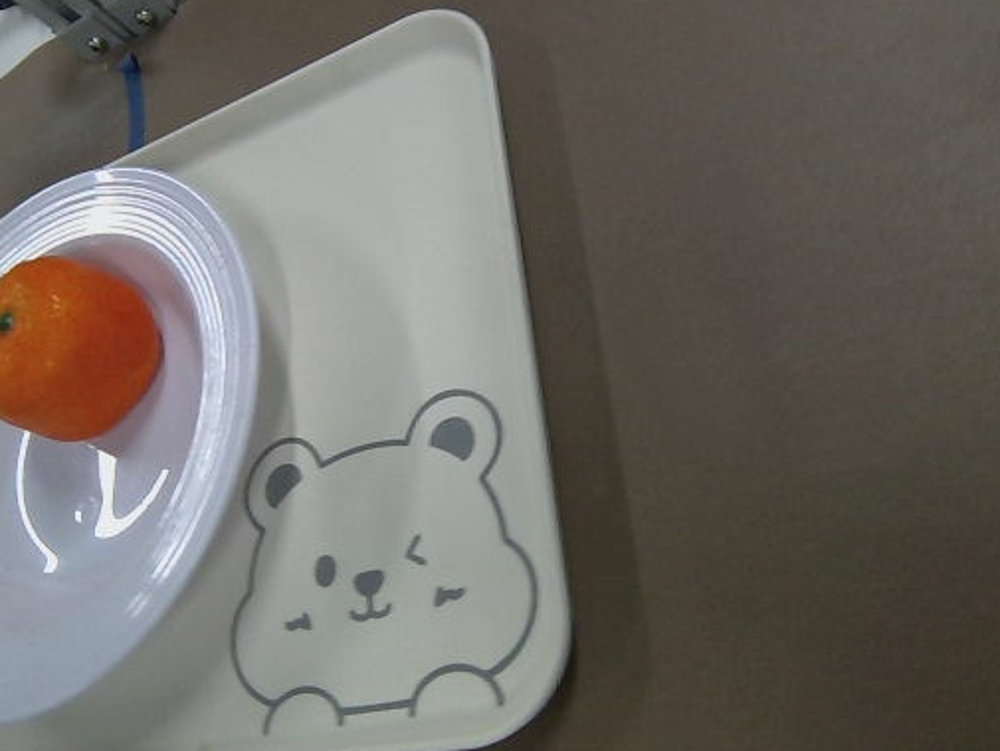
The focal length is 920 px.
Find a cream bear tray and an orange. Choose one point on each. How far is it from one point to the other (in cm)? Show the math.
Cream bear tray: at (420, 226), depth ≈ 34.0 cm
Orange: at (62, 347), depth ≈ 34.0 cm
Offset in the image plane ≈ 14.0 cm
Depth offset = 34.0 - 34.0 = 0.0 cm
Total distance = √(offset in the image plane² + depth offset²) = √(14.0² + 0.0²) = 14.0 cm
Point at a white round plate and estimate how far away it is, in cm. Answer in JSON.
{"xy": [46, 664], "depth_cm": 35.3}
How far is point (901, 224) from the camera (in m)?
0.26
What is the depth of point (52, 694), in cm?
34.0
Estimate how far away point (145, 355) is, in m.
0.37
